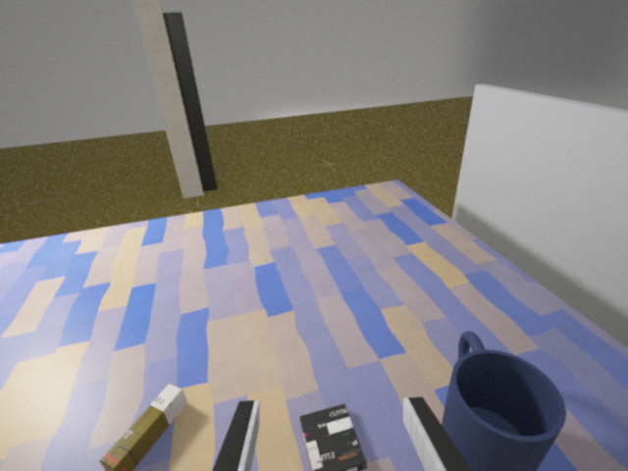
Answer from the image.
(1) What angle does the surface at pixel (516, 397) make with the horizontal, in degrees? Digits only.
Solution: 89
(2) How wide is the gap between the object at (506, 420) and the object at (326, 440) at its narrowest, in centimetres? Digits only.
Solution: 6.4
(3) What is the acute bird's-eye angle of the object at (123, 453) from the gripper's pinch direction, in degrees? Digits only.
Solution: 64
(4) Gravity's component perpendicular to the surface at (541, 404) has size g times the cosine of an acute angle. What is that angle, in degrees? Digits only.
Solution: 89
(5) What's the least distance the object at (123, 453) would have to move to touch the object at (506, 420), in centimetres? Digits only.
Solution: 22.6
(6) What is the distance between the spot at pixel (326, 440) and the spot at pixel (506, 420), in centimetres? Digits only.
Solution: 15.4
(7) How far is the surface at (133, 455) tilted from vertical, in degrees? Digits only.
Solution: 1
